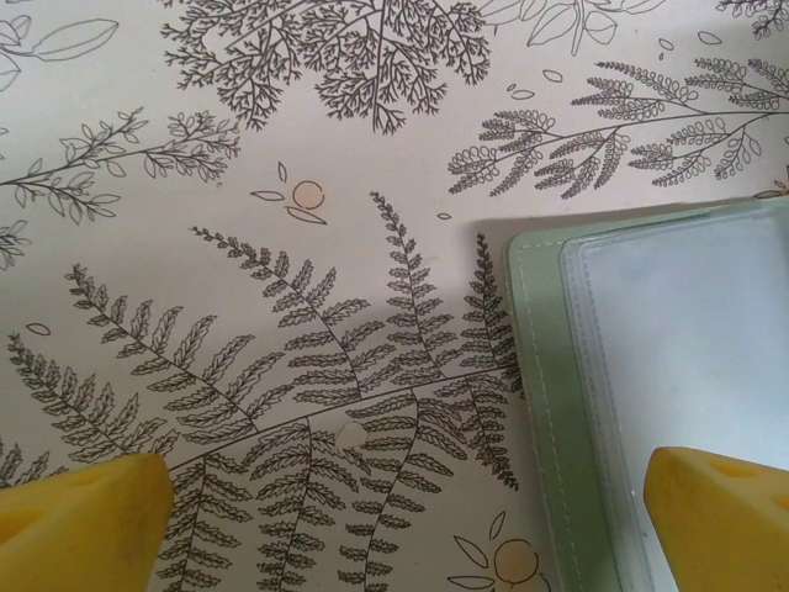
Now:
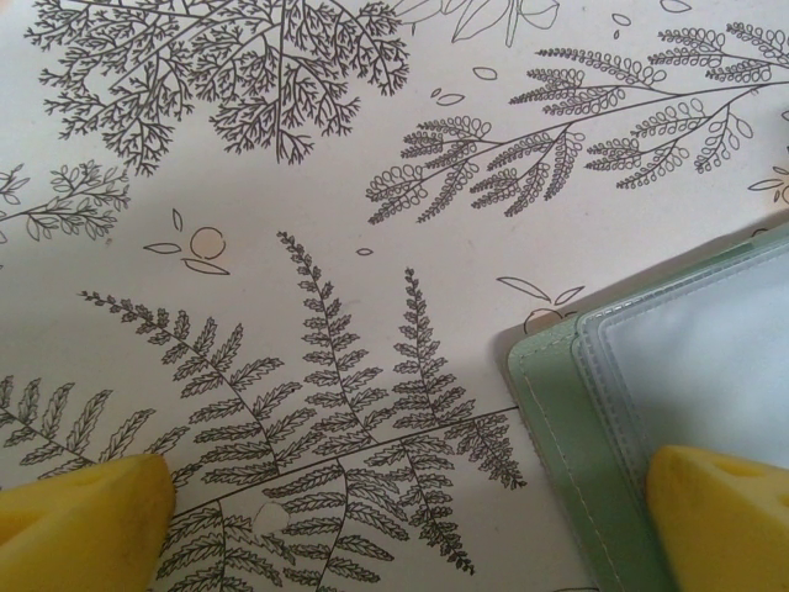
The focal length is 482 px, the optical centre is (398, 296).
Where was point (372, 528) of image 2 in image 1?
[437, 448]
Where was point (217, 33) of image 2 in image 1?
[325, 11]
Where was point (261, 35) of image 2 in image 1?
[364, 18]
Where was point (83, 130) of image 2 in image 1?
[199, 82]
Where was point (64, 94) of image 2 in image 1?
[183, 48]
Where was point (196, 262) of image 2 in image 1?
[297, 210]
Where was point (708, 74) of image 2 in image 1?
[730, 99]
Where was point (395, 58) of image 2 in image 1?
[478, 53]
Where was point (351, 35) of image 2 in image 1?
[443, 28]
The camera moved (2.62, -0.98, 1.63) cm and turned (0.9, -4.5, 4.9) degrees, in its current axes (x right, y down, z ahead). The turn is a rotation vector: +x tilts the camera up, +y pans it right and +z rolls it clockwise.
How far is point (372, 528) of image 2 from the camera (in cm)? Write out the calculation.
In image 1: (437, 448)
Lens distortion: small
With the camera's turn undone = (437, 448) rotated by (-0.9, 4.5, -4.9) degrees = (489, 452)
Disparity in x = 489 - 372 = 117 px
Pixels from centre = 489 - 398 = 91 px
Depth = (focal length · move right - pixels from centre · move ahead) / disparity = (482 · 2.62 - 91 · 1.63) / 117 = (1262.84 - 148.33) / 117 = 1114.51 / 117 = 9.5 cm
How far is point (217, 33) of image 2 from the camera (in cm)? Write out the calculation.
In image 1: (325, 11)
Lens distortion: small
With the camera's turn undone = (325, 11) rotated by (-0.9, 4.5, -4.9) degrees = (341, 30)
Disparity in x = 341 - 217 = 124 px
Pixels from centre = 341 - 398 = -57 px
Depth = (focal length · move right - pixels from centre · move ahead) / disparity = (482 · 2.62 - (-57) · 1.63) / 124 = (1262.84 - (-92.91)) / 124 = 1355.75 / 124 = 10.9 cm
